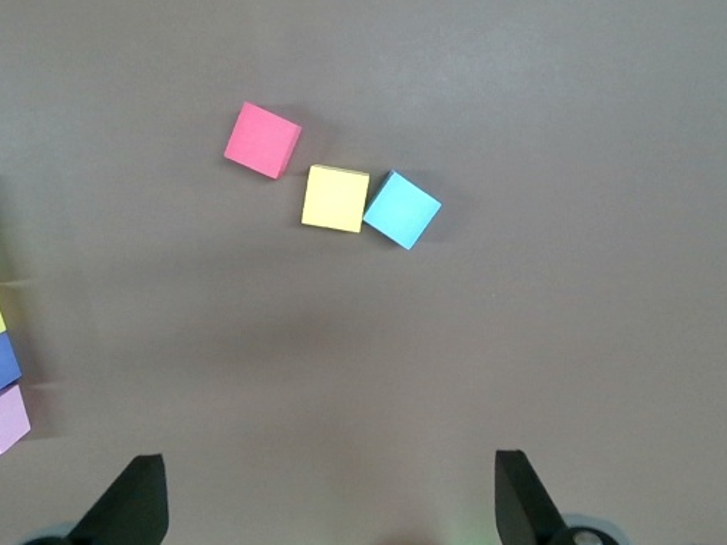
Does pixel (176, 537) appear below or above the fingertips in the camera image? Below
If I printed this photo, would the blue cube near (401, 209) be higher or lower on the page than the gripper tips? Higher
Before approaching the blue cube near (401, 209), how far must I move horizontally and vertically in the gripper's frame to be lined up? Right 4.9 cm / up 6.2 cm
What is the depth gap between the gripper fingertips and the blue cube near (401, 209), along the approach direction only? Approximately 43.0 cm
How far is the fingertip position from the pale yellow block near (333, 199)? Approximately 43.4 cm
